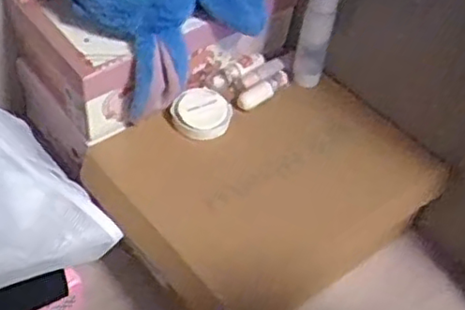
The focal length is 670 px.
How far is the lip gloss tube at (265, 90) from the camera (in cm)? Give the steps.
Opposite edges: (237, 107), (288, 76)
Actual size: about 6.7 cm
Apparent size = sqrt((288 - 237)^2 + (107 - 76)^2) = 60 px
Distance from the camera = focal length * actual size / apparent size = 670 * 6.7 / 60 = 74.8 cm
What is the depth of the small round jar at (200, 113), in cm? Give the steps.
Opposite edges: (169, 113), (232, 113)
Actual size: about 6.9 cm
Apparent size = 232 - 169 = 63 px
Distance from the camera = focal length * actual size / apparent size = 670 * 6.9 / 63 = 73.4 cm
